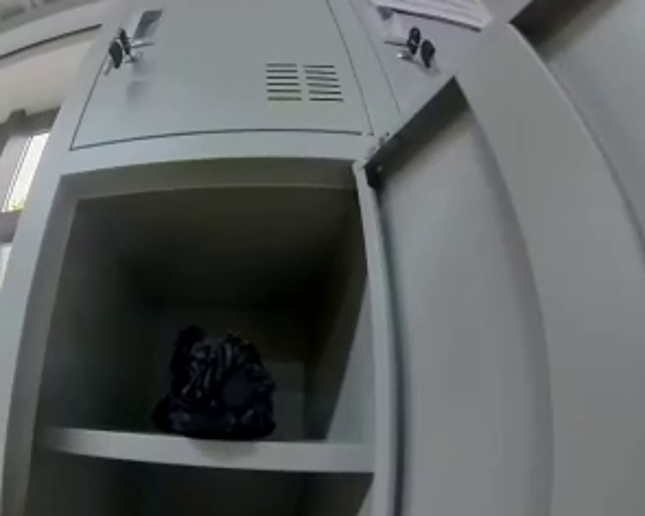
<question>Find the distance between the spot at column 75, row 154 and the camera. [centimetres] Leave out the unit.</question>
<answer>24.0</answer>
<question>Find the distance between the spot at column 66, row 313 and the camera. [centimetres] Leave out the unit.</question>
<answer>21.5</answer>
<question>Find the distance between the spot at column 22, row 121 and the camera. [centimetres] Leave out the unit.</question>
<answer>120.1</answer>
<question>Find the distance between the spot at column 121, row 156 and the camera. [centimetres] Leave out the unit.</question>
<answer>24.4</answer>
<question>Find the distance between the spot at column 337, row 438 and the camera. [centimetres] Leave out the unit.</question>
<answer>33.5</answer>
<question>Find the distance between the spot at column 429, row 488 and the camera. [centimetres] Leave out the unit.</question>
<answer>15.2</answer>
